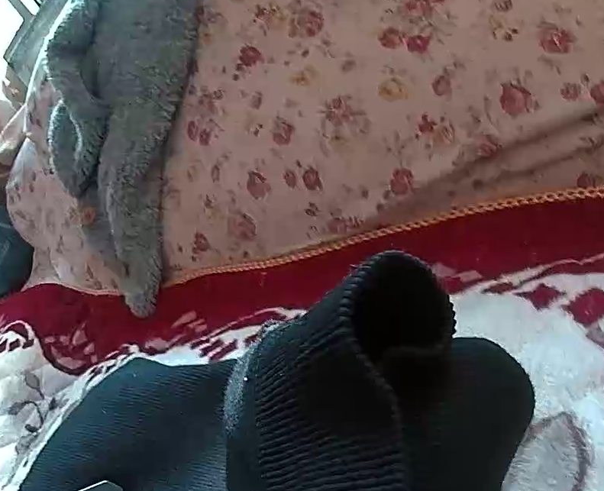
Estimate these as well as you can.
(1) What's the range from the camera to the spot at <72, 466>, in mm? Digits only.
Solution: 182
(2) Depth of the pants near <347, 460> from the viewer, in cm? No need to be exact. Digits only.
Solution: 9
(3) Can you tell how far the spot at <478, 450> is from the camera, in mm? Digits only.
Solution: 96
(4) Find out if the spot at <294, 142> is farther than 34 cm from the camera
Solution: Yes
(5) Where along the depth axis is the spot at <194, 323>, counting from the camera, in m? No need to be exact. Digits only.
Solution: 0.49
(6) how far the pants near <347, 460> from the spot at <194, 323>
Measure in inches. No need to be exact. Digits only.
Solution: 16
